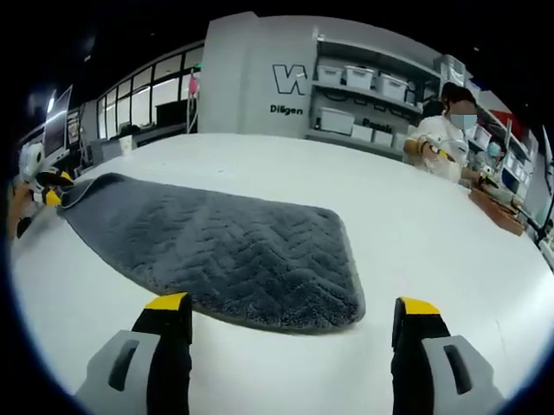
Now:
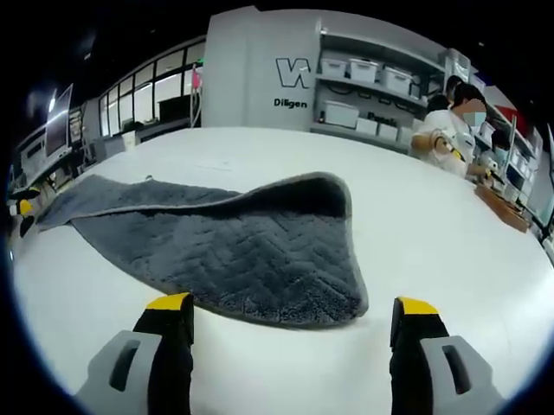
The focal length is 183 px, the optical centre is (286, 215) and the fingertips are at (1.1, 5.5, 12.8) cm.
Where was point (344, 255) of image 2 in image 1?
[342, 260]
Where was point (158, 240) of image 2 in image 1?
[161, 247]
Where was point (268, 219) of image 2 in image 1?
[268, 228]
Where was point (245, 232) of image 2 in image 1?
[246, 239]
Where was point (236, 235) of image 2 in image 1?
[238, 243]
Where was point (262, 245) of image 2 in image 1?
[264, 253]
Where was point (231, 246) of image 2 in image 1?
[233, 254]
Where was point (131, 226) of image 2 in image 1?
[131, 232]
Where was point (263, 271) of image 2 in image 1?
[265, 279]
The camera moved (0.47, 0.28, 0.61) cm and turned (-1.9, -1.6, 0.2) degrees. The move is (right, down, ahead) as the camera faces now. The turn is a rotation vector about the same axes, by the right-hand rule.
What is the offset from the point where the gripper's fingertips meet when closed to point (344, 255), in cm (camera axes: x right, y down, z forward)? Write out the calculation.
In image 1: (342, 260)
Lens distortion: small
Corrected for the turn = (342, 260) rotated by (1.9, 1.6, -0.2) degrees = (347, 254)
Shift in x = 347 - 344 = 3 px, too small to triangulate
Estimated depth ~ 14.9 cm
Right of the camera ~ 5.0 cm
Down from the camera ~ 3.4 cm
From the fingertips = (right, down, depth) - fingertips = (5.0, 3.4, 14.9) - (1.1, 5.5, 12.8) = (3.9, -2.1, 2.1) cm
Between the fingers? no
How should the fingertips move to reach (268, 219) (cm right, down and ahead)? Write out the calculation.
In image 1: (268, 228)
Lens distortion: small
Corrected for the turn = (268, 228) rotated by (1.9, 1.6, -0.2) degrees = (273, 222)
Shift in x = 273 - 268 = 5 px, too small to triangulate
Estimated depth ~ 19.4 cm
Right of the camera = (x - centre x) * depth / focal length = (268 - 286) * 19.4 / 183 = -1.9 cm
Down from the camera = (y - centre y) * depth / focal length = (219 - 215) * 19.4 / 183 = 0.4 cm
From the fingertips = (right, down, depth) - fingertips = (-1.9, 0.4, 19.4) - (1.1, 5.5, 12.8) = (-3.0, -5.1, 6.6) cm
Between the fingers? no
